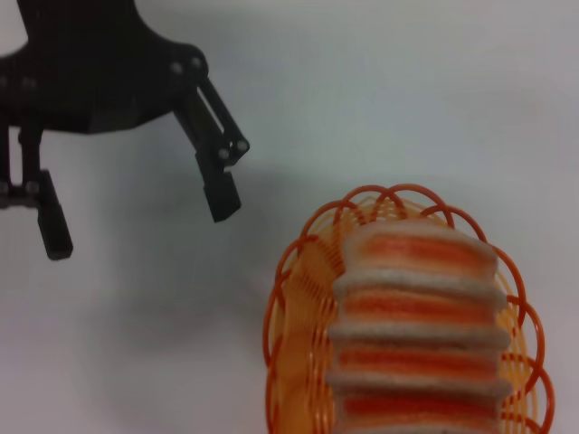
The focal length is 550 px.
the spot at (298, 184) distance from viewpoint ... 33.9 centimetres
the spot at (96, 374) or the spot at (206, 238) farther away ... The spot at (206, 238)
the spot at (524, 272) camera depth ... 33.2 centimetres
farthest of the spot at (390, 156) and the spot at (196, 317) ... The spot at (390, 156)
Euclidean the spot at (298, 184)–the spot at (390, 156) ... 6.6 centimetres
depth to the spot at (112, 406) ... 26.4 centimetres
